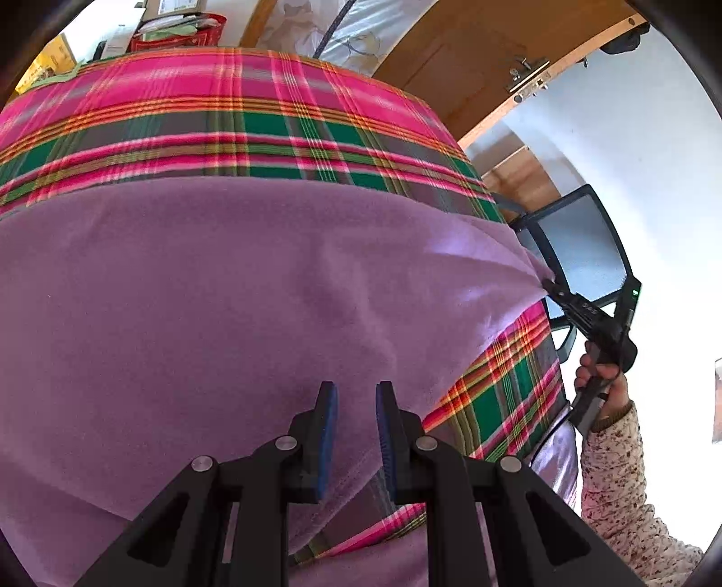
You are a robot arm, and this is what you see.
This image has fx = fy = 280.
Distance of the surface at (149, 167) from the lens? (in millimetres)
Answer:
I'd say 116 mm.
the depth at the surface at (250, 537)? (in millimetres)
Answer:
Roughly 41 mm.
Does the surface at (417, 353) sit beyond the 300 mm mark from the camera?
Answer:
no
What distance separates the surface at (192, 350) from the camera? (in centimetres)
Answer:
Looks like 10.7 cm.
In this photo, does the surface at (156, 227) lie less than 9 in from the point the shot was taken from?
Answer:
yes
